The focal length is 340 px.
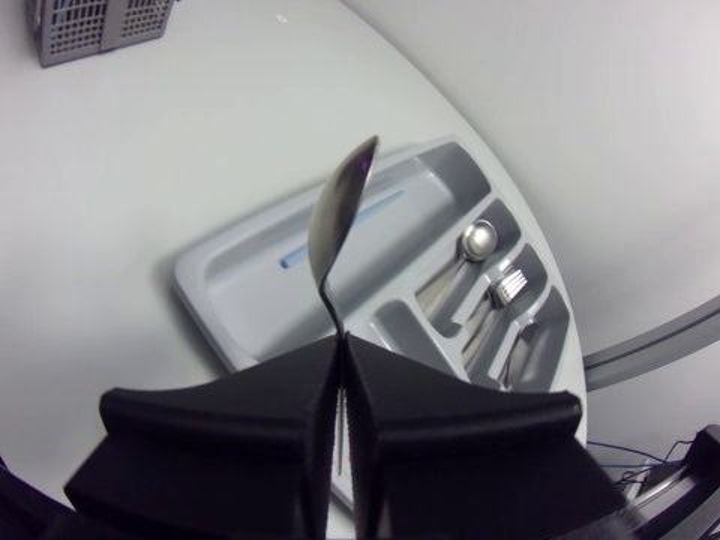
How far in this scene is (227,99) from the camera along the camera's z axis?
0.908ft

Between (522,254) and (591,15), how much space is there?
0.477 m

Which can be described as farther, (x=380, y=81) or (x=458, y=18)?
(x=458, y=18)

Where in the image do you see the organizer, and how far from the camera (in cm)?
[242, 278], 21.9 cm

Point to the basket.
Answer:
(92, 29)

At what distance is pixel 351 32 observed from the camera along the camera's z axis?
0.510 meters

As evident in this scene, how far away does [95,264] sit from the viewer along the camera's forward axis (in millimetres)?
163

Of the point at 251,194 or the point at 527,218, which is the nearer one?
the point at 251,194

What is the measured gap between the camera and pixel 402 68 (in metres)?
0.550

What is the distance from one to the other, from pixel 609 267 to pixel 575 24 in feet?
1.661

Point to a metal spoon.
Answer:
(341, 212)

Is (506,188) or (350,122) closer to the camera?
(350,122)

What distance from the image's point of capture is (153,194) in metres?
0.204

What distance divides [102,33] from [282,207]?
254 mm

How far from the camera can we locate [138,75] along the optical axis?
0.227 metres

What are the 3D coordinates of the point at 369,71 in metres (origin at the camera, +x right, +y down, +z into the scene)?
(0.018, -0.307, 0.465)

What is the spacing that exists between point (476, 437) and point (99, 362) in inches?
7.63

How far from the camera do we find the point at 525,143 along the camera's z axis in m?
0.588

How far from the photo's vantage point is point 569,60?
0.447 meters

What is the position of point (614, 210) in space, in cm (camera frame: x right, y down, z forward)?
(52.0, -11.2, 54.6)
